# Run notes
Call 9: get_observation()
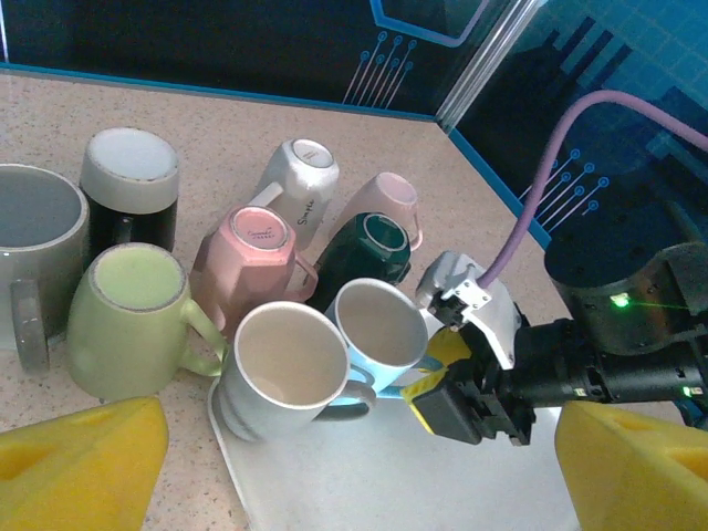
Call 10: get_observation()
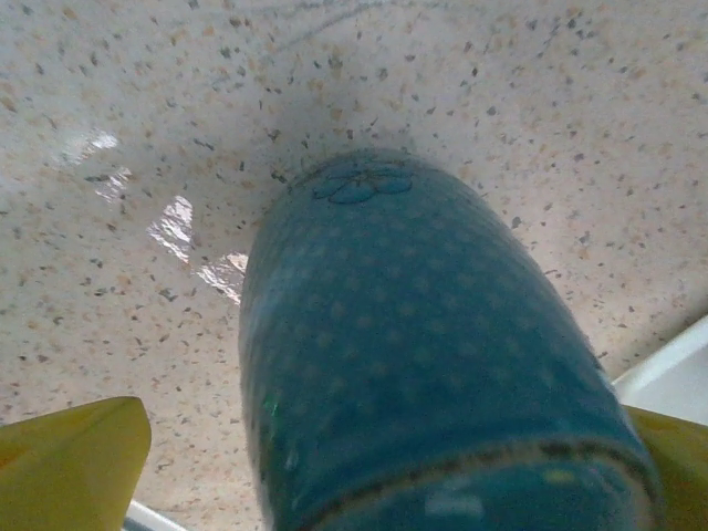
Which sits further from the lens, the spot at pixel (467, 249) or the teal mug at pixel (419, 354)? The spot at pixel (467, 249) is the more distant one.
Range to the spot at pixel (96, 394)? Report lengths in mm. Its depth is about 160 mm.
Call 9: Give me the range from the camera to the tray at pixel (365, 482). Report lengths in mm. Its depth is about 360 mm.
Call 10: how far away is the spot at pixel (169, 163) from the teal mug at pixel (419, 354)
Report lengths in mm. They're about 106 mm apart.
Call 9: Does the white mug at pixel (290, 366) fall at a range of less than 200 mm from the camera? No
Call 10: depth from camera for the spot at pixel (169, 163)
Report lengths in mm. It's 131 mm away.
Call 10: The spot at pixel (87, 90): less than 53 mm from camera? No
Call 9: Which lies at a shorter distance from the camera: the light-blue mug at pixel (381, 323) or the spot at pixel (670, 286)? The spot at pixel (670, 286) sits closer.
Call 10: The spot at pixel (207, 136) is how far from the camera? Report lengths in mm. That's 129 mm.
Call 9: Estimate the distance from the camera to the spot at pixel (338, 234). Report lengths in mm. Estimated at 418 mm.
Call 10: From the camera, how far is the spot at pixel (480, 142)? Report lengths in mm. That's 137 mm.
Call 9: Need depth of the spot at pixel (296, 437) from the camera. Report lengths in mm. Looks like 359 mm.
